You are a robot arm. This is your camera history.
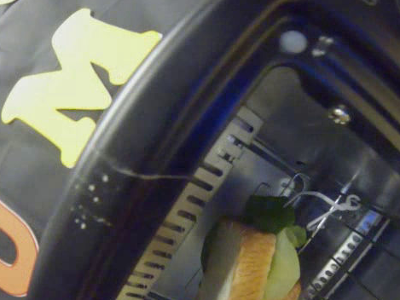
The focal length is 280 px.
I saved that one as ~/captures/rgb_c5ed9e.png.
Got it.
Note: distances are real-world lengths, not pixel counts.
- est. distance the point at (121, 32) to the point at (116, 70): 116 mm
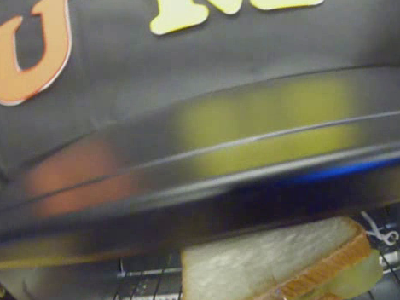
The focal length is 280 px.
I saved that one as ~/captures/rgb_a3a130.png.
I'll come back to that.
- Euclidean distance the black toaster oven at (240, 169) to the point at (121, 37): 572 mm
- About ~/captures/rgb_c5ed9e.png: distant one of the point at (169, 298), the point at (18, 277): the point at (18, 277)
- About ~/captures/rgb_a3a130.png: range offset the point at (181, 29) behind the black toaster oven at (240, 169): 452 mm
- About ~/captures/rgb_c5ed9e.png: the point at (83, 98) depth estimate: 557 mm
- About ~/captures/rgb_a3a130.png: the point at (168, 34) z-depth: 507 mm
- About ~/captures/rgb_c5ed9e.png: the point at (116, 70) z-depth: 553 mm
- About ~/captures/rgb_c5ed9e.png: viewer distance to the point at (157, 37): 546 mm
